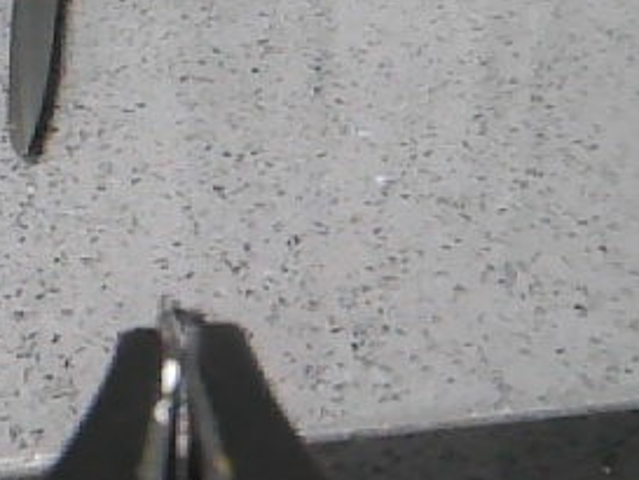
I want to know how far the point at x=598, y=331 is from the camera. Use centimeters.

26.3

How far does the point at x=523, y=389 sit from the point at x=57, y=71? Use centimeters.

15.8

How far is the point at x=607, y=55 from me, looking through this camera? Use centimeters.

33.4

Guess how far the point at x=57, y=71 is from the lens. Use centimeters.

32.2

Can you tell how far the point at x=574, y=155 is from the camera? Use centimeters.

30.3

